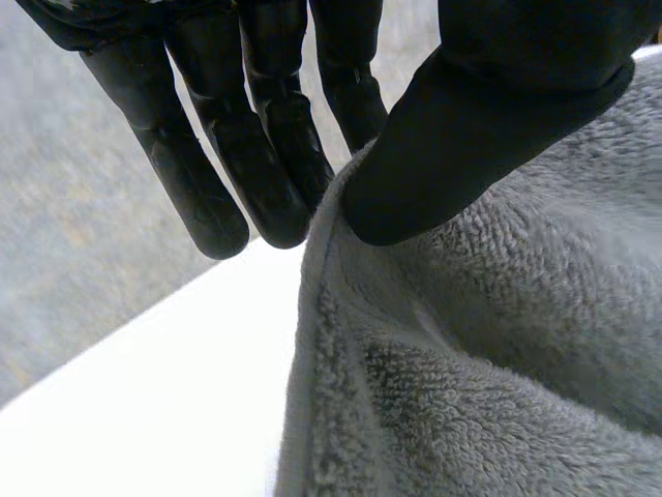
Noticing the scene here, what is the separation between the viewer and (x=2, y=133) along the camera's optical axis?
48.4 centimetres

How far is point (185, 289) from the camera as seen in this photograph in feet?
2.084

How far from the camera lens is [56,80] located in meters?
0.498

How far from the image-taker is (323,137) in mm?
708

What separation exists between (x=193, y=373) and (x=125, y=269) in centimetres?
21.4

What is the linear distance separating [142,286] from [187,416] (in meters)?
0.257

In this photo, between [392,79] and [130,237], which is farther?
[392,79]

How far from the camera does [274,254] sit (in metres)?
0.631

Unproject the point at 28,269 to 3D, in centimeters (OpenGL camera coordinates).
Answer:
(-40.1, -2.3, -53.2)

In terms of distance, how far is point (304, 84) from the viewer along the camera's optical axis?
66.6 centimetres

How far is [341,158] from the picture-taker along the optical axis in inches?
29.16

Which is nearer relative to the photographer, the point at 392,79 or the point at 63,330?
the point at 63,330

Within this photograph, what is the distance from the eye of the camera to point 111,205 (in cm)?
56.4

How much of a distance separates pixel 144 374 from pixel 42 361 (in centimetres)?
17.7

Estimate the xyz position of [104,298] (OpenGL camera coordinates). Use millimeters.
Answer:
(-331, -68, -589)

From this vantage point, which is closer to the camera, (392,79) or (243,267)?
(243,267)

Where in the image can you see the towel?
(497, 361)

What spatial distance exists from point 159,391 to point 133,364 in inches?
3.19
